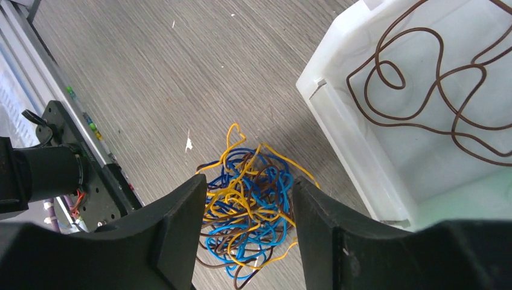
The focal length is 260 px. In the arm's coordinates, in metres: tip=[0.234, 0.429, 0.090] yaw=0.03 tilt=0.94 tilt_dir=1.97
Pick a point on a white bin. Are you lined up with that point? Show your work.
White bin: at (424, 183)
Spot straight below the gripper: (288, 168)
Error right in the picture ≈ 0.095 m
Error up in the picture ≈ -0.006 m
Picture right, in the arm's axes = (cos(yaw), sin(yaw)) = (cos(0.03), sin(0.03)) = (1.000, 0.030)
Picture up, in the arm's axes = (-sin(yaw), cos(yaw)) = (-0.030, 1.000)
Move = error right × picture right + error up × picture up = 0.095 × (1.000, 0.030) + (-0.006) × (-0.030, 1.000) = (0.095, -0.003) m
Target = tip + move = (0.234, 0.429) + (0.095, -0.003) = (0.329, 0.426) m
Distance to move = √(0.095² + (-0.003)²) = 0.095 m
Lined up (within 0.02 m)? 0.095 ≥ 0.02, so no
